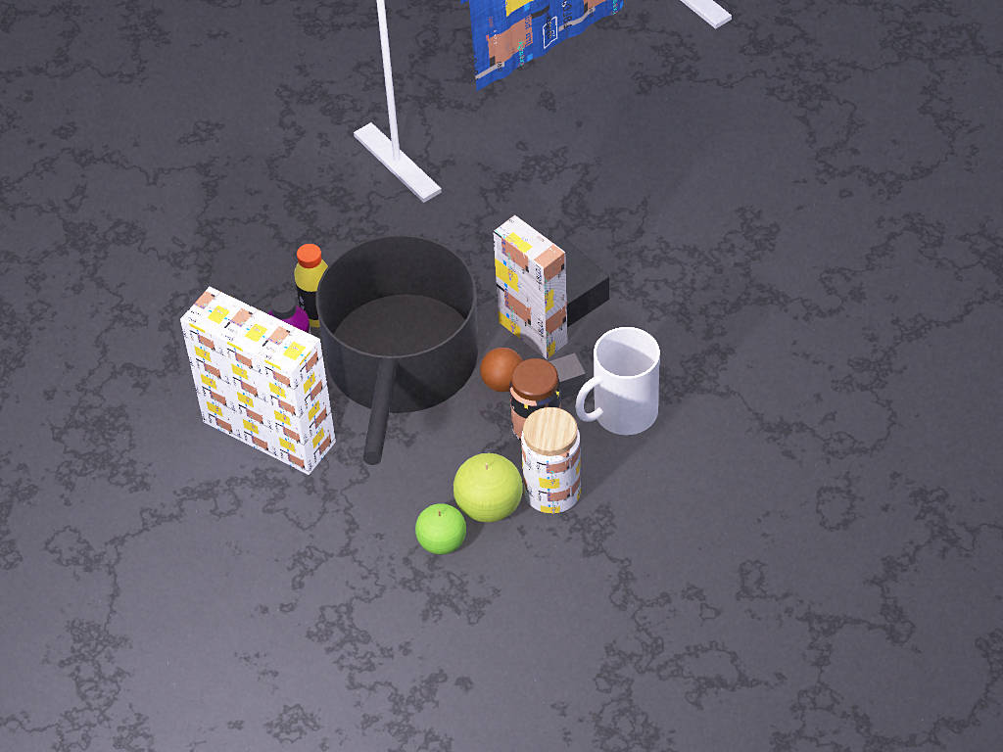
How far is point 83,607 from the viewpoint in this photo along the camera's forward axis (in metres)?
2.859

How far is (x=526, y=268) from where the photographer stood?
2957 mm

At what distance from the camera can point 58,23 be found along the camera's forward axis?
3477 mm

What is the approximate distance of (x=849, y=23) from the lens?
341.7 cm

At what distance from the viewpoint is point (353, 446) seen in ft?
9.814

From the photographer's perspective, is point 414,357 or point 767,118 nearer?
point 414,357

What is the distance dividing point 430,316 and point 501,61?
39.0 cm

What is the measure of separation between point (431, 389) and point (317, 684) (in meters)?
0.420

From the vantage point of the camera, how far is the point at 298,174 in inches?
129.02

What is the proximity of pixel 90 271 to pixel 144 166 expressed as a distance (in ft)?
0.638

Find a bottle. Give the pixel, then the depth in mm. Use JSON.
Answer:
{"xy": [309, 279], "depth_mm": 3040}

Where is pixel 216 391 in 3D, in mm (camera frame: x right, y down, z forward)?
(-348, 19, 2941)

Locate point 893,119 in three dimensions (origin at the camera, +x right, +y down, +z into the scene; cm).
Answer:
(53.8, -35.1, 329.9)

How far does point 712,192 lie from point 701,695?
2.548ft

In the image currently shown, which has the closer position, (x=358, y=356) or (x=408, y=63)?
(x=358, y=356)

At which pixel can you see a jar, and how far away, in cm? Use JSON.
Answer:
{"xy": [532, 391], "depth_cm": 290.0}

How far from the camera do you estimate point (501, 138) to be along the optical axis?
3.305 meters

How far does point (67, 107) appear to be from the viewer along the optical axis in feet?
11.065
